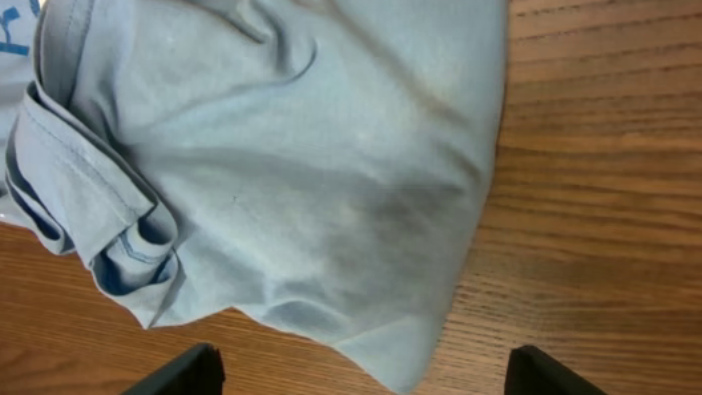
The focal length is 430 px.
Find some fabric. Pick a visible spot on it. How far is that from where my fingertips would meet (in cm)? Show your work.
Where the fingertips would meet: pixel (362, 368), depth: about 9.5 cm
Fabric: pixel (250, 150), depth: about 20.6 cm
Ahead = object depth - fingertip depth = 20.6 - 9.5 = 11.1 cm
Right of the fingertips: about -5.4 cm
Down from the fingertips: about -6.3 cm
Straight-line distance = sqrt(ahead^2 + right^2 + down^2) = sqrt(11.1^2 + (-5.4)^2 + (-6.3)^2) = 13.9 cm
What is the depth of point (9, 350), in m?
0.337
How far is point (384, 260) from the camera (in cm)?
20.3
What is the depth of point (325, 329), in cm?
21.4
